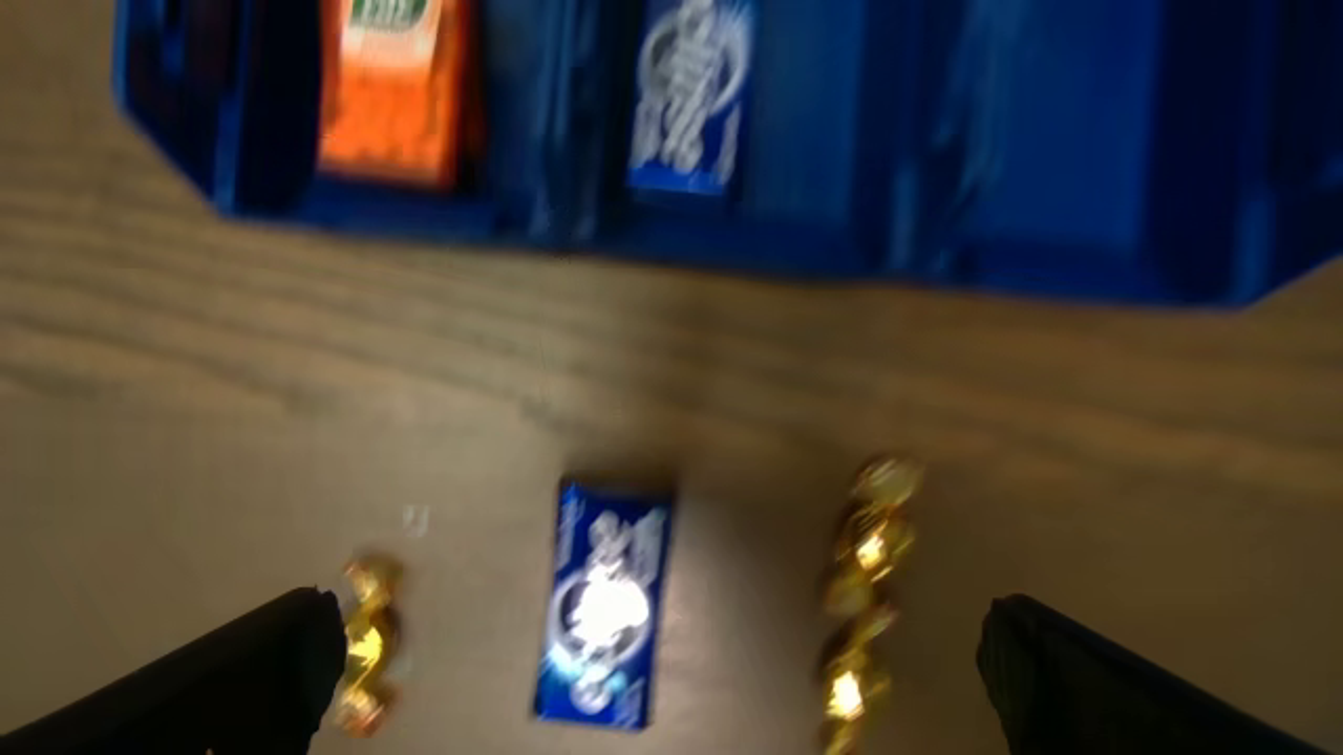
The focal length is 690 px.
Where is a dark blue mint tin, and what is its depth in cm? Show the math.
Location: (613, 523)
Edges: (550, 598), (659, 610)
Apparent span = sqrt((659 - 550)**2 + (610 - 598)**2) = 110 px
Real span ~ 3.3 cm
Depth = focal length * real span / apparent span = 690 * 3.3 / 110 = 20.7 cm
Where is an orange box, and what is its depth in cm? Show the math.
Location: (403, 103)
Edges: (324, 94), (481, 94)
Apparent span = 481 - 324 = 157 px
Real span ~ 4.1 cm
Depth = focal length * real span / apparent span = 690 * 4.1 / 157 = 18.0 cm
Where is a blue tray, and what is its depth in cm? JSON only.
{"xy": [1041, 147], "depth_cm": 22.8}
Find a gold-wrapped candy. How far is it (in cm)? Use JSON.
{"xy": [366, 695], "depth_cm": 22.9}
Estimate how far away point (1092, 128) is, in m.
0.227
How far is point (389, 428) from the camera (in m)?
0.232
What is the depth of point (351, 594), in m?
0.232
